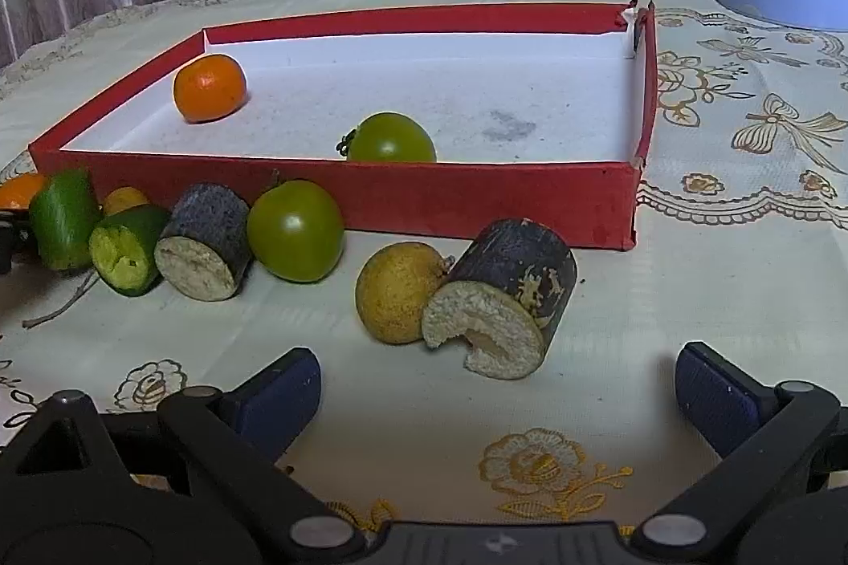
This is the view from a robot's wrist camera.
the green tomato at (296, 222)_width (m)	0.036
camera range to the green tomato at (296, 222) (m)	0.195
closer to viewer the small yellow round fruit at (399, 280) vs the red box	small yellow round fruit
